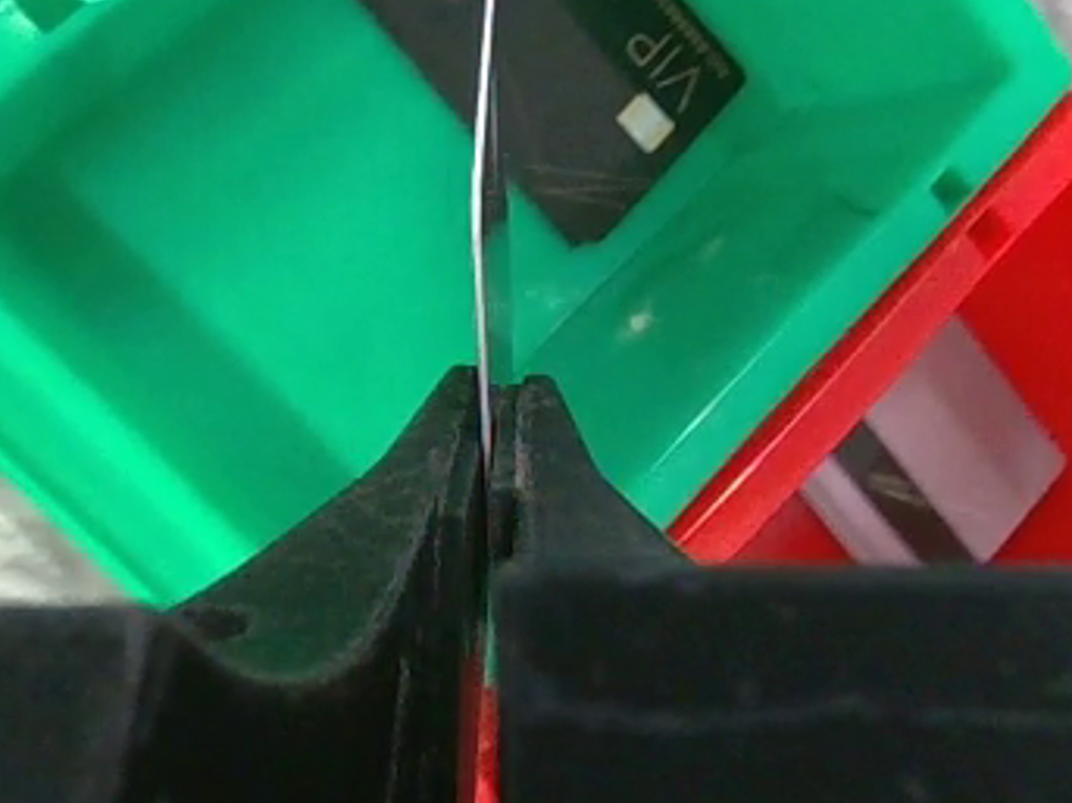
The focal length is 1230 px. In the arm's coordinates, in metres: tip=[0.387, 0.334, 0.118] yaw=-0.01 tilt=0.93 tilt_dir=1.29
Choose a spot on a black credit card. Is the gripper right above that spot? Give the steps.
Black credit card: pixel (611, 73)
Where the gripper would land: (349, 325)
Error right in the picture ≈ 0.055 m
Error up in the picture ≈ 0.055 m
Picture right, in the arm's axes = (cos(yaw), sin(yaw)) = (cos(-0.01), sin(-0.01)) = (1.000, -0.010)
Picture up, in the arm's axes = (-sin(yaw), cos(yaw)) = (0.010, 1.000)
Move = error right * picture right + error up * picture up = 0.055 * (1.000, -0.010) + 0.055 * (0.010, 1.000) = (0.056, 0.054) m
Target = tip + move = (0.387, 0.334) + (0.056, 0.054) = (0.443, 0.388) m
Length of the move = sqrt(0.056^2 + 0.054^2) = 0.078 m
Lined up (within 0.02 m)? 0.078 >= 0.02, so no
